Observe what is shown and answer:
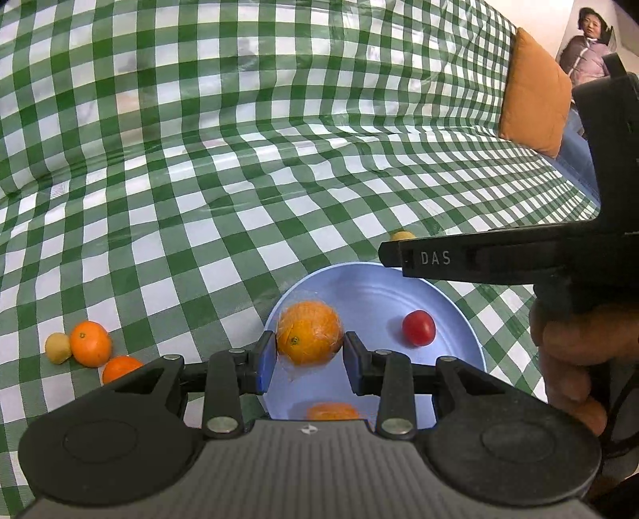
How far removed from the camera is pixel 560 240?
0.079 m

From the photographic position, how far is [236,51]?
0.344 m

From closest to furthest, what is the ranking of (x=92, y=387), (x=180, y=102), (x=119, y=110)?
(x=92, y=387)
(x=119, y=110)
(x=180, y=102)

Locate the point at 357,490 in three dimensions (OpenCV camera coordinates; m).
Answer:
(0.008, 0.040, 0.041)

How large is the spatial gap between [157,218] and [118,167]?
137 millimetres

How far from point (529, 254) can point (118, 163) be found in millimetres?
457

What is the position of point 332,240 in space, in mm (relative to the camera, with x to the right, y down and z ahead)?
(22, -29, 323)

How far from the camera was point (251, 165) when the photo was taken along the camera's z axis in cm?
37.7

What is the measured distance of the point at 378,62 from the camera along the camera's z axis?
461 millimetres

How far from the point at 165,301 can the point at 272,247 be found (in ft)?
0.389

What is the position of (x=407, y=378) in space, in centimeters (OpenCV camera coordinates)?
(2.9, 3.4, 8.1)

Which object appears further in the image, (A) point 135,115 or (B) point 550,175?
(B) point 550,175

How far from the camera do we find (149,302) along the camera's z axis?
23.9 centimetres

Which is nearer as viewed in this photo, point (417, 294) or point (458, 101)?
point (417, 294)

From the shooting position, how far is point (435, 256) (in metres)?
0.120

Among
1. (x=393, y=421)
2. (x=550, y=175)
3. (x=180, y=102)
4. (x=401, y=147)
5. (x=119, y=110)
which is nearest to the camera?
(x=393, y=421)

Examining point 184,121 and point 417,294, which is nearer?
point 417,294

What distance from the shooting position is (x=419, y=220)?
1.238 feet

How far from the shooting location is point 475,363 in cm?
23.3

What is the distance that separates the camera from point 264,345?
11.8 cm

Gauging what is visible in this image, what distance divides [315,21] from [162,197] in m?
0.371

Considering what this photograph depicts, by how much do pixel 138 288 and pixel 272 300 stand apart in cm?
12.8

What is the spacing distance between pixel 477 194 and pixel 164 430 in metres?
0.559
